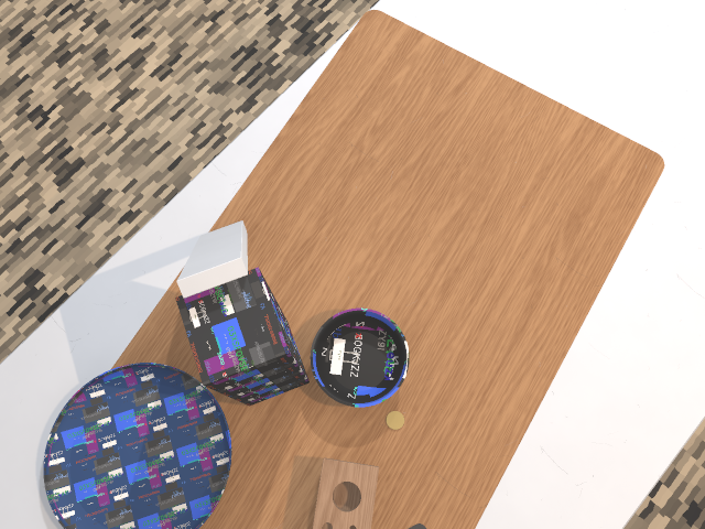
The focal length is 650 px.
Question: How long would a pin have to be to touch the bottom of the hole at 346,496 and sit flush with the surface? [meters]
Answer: 0.021

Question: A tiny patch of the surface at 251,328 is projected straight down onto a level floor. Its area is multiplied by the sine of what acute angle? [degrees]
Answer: 90

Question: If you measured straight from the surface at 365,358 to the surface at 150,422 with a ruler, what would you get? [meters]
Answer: 0.230

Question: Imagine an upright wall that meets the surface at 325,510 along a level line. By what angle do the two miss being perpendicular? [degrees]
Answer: 0

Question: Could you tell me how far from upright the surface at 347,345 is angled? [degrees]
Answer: 90

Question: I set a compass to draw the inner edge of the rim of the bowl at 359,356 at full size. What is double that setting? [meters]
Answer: 0.094

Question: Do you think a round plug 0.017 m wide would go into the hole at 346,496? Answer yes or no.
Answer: yes

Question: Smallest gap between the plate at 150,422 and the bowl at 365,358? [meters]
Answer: 0.100

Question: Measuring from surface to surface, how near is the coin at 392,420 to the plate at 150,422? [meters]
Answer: 0.158

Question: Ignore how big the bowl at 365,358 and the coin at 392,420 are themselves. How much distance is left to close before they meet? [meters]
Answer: 0.024

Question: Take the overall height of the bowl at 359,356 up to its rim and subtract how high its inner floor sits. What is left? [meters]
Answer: 0.030

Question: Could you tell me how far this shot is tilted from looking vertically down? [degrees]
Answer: 16

